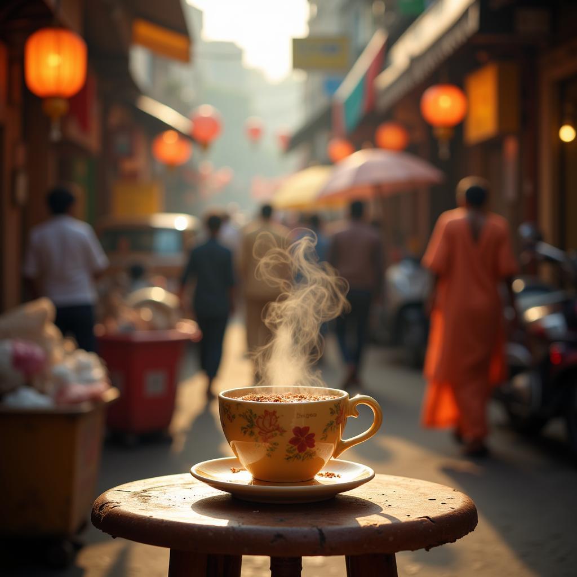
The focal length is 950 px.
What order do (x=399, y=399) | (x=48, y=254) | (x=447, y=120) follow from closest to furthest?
(x=48, y=254), (x=399, y=399), (x=447, y=120)

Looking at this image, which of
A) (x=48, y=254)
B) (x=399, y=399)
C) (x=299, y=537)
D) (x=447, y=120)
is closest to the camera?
(x=299, y=537)

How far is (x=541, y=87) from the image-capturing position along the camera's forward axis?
11469 mm

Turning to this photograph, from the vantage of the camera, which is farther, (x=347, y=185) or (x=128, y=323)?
(x=347, y=185)

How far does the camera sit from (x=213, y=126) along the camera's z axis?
2538 centimetres

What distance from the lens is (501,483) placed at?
588 cm

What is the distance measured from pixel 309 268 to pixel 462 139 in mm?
14084

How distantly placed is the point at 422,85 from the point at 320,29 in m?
31.5

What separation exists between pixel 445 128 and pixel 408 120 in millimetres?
5941

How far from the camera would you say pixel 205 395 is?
934 cm

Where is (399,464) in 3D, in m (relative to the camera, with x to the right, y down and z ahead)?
(0.74, 1.17, 6.32)

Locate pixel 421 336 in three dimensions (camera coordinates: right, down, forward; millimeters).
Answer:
(1643, 587, 11688)

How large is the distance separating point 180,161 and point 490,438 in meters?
15.8

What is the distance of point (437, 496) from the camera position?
2035 millimetres

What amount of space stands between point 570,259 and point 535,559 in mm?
2976

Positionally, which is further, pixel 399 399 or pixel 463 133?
pixel 463 133

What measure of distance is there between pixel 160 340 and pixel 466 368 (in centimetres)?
232

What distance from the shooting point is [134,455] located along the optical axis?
682 centimetres

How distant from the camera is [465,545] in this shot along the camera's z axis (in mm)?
4641

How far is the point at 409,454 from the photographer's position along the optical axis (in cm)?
668

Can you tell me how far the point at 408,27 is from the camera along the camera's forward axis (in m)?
18.8

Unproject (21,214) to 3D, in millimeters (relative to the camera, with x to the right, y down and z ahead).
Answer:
(-3228, -896, 11469)

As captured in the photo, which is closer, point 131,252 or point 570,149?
point 570,149
